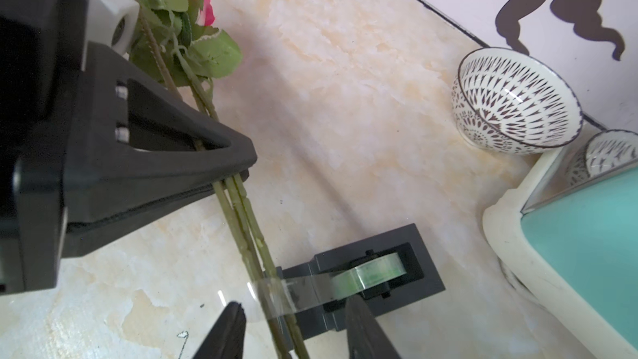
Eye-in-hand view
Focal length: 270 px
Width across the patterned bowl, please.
Approx. 121 millimeters
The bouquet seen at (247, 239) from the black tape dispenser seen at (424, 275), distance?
Approx. 130 millimeters
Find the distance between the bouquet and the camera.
Approx. 117 millimeters
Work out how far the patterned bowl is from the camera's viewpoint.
Approx. 302 millimeters
